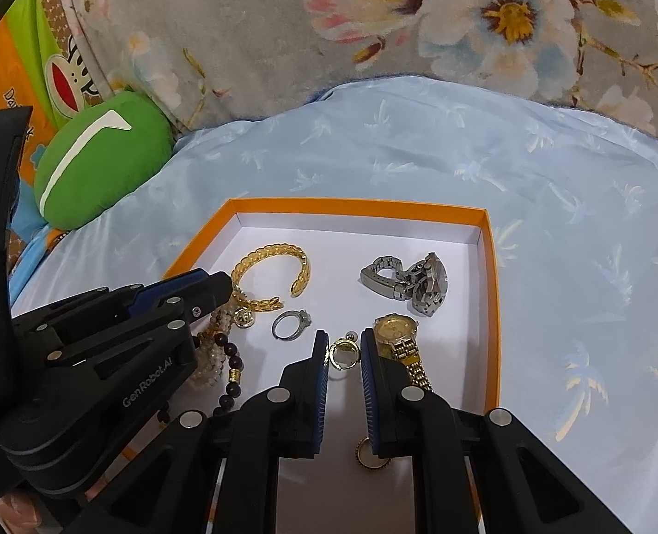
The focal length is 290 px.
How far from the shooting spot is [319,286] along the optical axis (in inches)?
7.40

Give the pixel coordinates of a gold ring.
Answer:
[342, 353]

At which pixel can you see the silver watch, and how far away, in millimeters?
(417, 282), 159 millimeters

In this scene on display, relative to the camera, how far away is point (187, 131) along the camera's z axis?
48.7 centimetres

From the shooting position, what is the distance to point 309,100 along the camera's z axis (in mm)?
399

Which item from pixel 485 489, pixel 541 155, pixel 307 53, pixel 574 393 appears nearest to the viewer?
pixel 485 489

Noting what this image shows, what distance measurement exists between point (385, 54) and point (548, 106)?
23.0cm

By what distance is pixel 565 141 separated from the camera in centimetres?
20.8

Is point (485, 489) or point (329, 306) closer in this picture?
point (485, 489)

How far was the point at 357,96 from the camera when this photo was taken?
327mm

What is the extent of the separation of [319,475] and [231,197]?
273mm

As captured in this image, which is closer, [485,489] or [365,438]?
[485,489]

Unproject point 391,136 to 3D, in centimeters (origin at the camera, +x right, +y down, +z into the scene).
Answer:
(6.6, -14.2, 28.2)

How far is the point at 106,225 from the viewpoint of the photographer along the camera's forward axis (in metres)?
0.35

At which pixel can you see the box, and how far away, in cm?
[491, 282], 13.2 cm

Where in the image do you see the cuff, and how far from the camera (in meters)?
[270, 268], 0.209 meters

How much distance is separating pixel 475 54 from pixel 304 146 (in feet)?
0.84

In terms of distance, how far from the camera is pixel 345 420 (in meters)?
0.12

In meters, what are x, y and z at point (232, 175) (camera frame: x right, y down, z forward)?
(-0.118, -0.111, 0.322)

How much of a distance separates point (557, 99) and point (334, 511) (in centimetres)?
48.8

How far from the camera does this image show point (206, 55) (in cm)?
33.9

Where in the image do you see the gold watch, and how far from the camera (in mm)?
(396, 333), 136 mm

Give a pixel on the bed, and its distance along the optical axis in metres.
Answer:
(574, 217), 0.172 metres
